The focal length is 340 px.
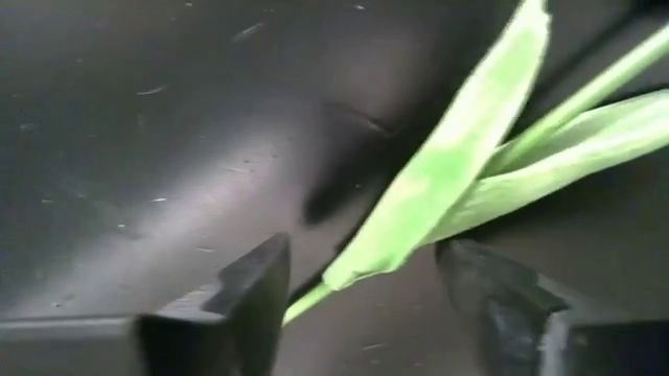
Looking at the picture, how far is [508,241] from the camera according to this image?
0.317 ft

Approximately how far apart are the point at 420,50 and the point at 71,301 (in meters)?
0.200

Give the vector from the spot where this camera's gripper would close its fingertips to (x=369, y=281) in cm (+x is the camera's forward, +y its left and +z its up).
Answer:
(0.9, 0.1, -1.4)

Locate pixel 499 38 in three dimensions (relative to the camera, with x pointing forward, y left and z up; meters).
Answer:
(0.078, -0.037, 0.035)

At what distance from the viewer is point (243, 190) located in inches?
4.49

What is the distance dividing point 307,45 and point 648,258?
0.108 m

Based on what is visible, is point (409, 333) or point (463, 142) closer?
point (463, 142)

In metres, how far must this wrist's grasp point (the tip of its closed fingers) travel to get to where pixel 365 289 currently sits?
0.021

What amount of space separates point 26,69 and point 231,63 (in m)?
0.079

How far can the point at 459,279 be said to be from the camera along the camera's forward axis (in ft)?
0.298

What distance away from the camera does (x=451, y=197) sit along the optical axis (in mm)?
86

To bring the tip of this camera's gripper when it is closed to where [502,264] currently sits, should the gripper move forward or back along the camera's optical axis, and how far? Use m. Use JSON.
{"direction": "back", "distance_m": 0.029}

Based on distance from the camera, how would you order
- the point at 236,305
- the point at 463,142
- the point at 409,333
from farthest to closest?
1. the point at 409,333
2. the point at 463,142
3. the point at 236,305

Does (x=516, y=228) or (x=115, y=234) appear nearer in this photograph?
(x=516, y=228)

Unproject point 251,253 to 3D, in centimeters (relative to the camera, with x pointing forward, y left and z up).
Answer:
(8.4, 2.2, -1.6)

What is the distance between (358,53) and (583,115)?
55mm

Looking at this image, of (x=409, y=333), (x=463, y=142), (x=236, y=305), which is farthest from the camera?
(x=409, y=333)

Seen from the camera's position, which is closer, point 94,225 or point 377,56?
point 377,56

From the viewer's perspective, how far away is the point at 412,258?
110mm

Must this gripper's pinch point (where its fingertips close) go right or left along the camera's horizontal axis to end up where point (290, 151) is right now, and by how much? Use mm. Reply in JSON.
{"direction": "left", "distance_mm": 26}

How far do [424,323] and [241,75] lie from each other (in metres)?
0.102

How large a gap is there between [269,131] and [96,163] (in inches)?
2.90

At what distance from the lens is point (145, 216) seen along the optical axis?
0.131 metres

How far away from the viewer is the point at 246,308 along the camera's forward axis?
6.4cm

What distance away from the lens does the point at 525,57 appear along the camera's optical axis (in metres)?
0.073

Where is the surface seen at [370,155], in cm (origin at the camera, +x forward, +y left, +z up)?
(9.8, -0.8, 1.0)

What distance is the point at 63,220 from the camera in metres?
0.144
